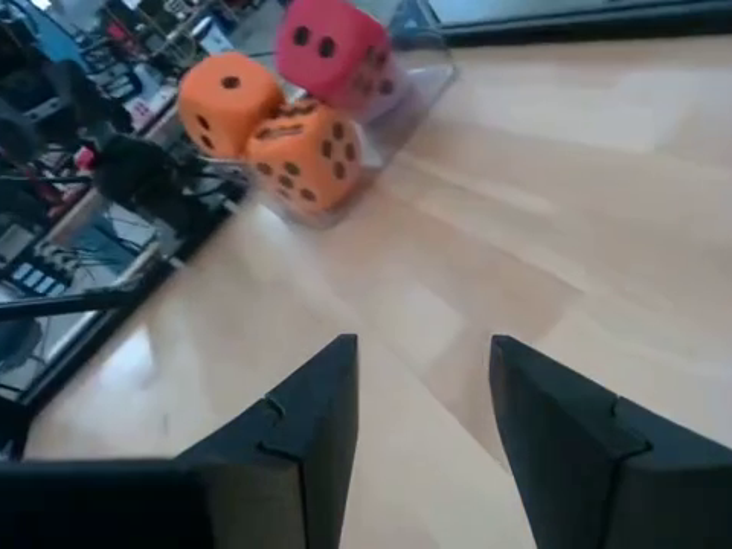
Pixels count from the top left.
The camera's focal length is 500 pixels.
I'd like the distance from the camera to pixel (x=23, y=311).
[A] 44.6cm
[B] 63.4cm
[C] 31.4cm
[B]
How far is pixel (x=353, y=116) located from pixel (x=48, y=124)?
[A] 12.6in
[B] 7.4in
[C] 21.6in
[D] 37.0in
[A]
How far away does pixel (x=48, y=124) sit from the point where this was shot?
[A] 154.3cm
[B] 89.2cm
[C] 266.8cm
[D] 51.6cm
[D]
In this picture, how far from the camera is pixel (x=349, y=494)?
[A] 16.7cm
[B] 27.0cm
[B]
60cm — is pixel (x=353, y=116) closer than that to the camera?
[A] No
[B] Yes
[B]
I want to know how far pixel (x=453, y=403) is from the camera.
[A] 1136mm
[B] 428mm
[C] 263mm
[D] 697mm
[C]
